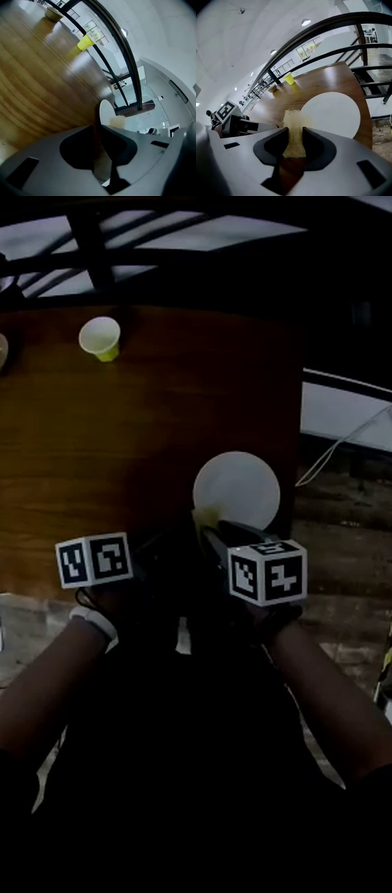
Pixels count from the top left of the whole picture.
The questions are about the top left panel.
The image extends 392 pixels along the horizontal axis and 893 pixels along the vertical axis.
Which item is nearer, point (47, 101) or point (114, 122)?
point (47, 101)

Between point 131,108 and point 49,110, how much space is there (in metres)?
1.319

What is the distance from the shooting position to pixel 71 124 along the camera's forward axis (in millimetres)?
96

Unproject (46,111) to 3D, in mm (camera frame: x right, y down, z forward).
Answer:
(-75, 20, 67)

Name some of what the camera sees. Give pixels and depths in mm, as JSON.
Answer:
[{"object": "sponge", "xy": [117, 122], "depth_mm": 137}, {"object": "plate", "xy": [105, 112], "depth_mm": 212}]

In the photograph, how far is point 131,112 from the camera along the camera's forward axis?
1.094 m

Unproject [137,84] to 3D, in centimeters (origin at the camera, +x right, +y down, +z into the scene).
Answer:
(43.6, -15.5, 56.6)

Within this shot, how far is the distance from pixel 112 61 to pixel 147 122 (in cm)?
314.2

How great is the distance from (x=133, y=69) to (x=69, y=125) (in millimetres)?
612

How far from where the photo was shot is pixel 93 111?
16.5 centimetres

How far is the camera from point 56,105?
3.25 inches

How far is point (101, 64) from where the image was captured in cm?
185.5

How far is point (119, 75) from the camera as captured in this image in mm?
2154

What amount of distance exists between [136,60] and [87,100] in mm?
3700

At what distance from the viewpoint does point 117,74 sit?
2.127 m

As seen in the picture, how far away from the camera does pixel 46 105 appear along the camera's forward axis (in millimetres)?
70

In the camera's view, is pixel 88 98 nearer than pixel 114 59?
Yes

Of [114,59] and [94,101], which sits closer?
[94,101]
